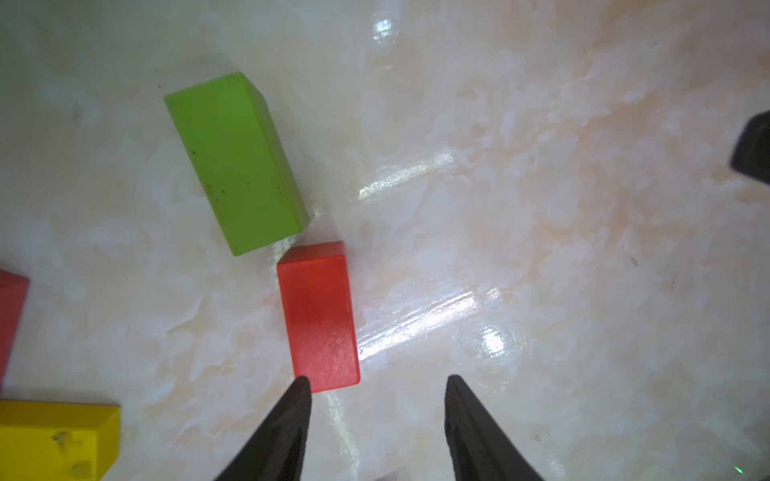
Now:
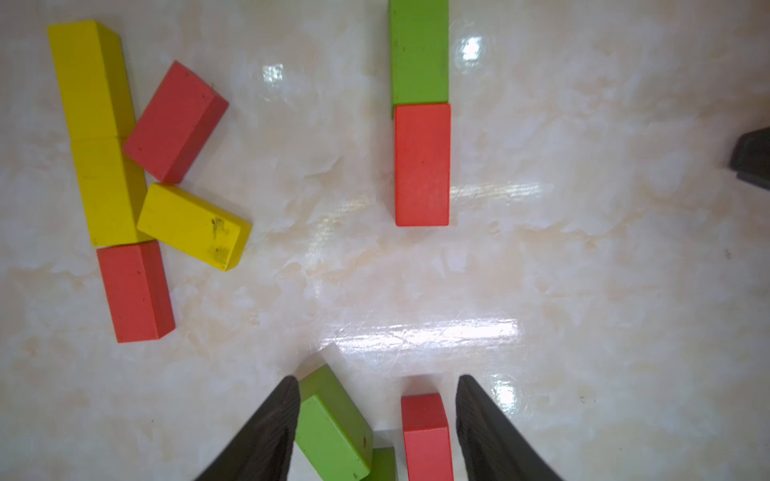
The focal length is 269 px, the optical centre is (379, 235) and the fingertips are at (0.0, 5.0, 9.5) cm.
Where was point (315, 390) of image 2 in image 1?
out of view
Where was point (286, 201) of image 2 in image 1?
[154, 365]
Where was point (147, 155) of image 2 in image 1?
out of view
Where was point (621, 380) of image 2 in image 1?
[569, 407]
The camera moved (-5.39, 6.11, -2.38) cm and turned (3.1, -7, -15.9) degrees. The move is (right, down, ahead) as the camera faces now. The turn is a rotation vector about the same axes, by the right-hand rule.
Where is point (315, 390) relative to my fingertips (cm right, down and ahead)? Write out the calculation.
Same point in image 1: out of view, so can't triangulate
Estimated depth ≈ 16.7 cm
Right of the camera ≈ -4.0 cm
Down from the camera ≈ 9.0 cm
From the fingertips = (right, down, depth) - fingertips = (-4.0, 9.0, 16.7) - (0.0, 5.0, 9.5) = (-4.0, 4.0, 7.2) cm
Is that point where the fingertips would close? no
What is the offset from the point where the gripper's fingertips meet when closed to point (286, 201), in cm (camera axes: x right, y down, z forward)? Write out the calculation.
Same point in image 1: (154, 365)
Lens distortion: small
Without the rotation = (154, 365) rotated by (-3.1, 7, 15.9) degrees = (175, 312)
Parallax in x = 175 - 286 = -111 px
Pixels from centre = 175 - 379 = -204 px
Depth = (focal length * move right - pixels from centre * move ahead) / parallax = (269 * (-5.39) - (-204) * (-2.38)) / (-111) = (-1449.91 - 485.52) / (-111) = -1935.43 / (-111) = 17.4 cm
Right of the camera = (x - centre x) * depth / focal length = (286 - 379) * 17.4 / 269 = -6.0 cm
Down from the camera = (y - centre y) * depth / focal length = (201 - 235) * 17.4 / 269 = -2.2 cm
From the fingertips = (right, down, depth) - fingertips = (-6.0, -2.2, 17.4) - (0.0, 5.0, 9.5) = (-6.0, -7.2, 7.9) cm
Is that point where the fingertips would close? no
